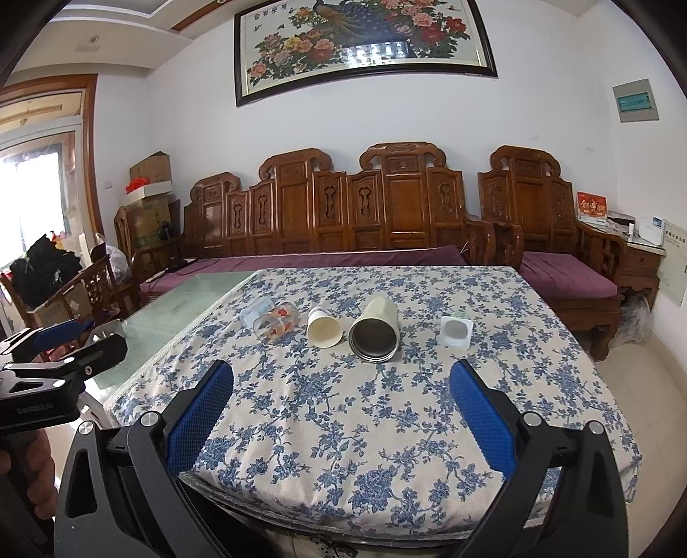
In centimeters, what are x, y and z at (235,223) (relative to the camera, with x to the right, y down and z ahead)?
(-77.7, -48.1, 178.7)

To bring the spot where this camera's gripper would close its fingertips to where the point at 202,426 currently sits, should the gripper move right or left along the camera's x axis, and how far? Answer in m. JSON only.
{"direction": "left", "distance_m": 0.053}

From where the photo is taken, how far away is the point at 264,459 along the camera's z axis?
29.3 centimetres

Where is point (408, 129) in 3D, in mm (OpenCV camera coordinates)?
(411, -975, 1366)

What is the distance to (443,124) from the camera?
1.30 metres

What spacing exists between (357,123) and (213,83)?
1.31 meters

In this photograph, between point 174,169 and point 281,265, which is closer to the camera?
point 281,265

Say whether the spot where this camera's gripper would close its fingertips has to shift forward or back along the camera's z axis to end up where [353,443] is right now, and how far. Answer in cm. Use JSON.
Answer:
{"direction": "forward", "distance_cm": 18.5}

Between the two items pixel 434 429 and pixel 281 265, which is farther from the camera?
pixel 281 265

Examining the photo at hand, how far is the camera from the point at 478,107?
1190mm

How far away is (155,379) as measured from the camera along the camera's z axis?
445 mm

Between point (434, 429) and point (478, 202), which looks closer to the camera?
point (434, 429)

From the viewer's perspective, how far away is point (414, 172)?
4.636 feet

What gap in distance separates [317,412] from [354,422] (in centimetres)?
6.1

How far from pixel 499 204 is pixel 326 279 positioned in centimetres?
117.5

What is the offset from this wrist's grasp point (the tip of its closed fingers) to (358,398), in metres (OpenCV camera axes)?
(0.025, 0.135, 0.265)

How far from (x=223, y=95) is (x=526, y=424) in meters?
2.33

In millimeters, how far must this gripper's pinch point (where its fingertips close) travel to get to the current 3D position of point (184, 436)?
83

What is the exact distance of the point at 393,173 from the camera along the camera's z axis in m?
1.45

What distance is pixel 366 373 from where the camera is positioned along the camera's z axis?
0.45m

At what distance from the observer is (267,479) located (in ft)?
0.86

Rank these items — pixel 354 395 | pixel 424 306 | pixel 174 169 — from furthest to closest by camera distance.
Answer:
1. pixel 174 169
2. pixel 424 306
3. pixel 354 395

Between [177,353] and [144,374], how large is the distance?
0.10 metres

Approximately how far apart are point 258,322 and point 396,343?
351 mm

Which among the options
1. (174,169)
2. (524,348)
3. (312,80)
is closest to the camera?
(524,348)

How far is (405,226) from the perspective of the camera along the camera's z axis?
1486 mm

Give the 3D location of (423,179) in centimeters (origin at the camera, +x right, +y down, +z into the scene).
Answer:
(47.9, -64.6, 140.9)
